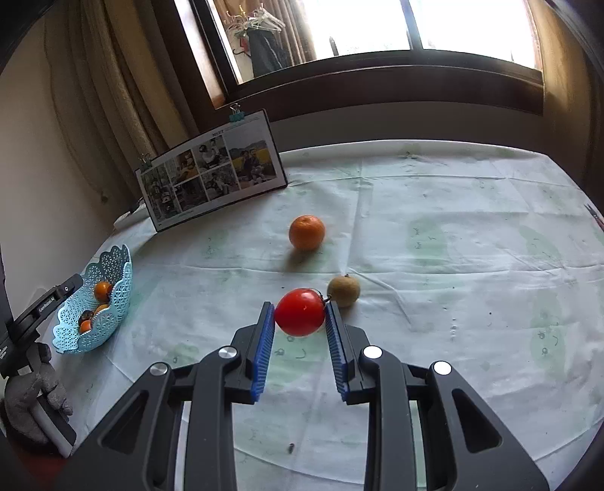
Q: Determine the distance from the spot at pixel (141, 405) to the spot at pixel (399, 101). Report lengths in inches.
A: Straight line: 30 inches.
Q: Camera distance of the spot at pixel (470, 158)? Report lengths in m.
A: Its depth is about 0.31 metres.
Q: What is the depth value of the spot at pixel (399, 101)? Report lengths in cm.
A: Estimated at 53 centimetres.
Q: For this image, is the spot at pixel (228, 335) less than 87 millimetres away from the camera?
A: No
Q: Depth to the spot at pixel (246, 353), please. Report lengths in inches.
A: That's 3 inches.
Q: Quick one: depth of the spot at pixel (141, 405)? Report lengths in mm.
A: Its depth is about 47 millimetres.
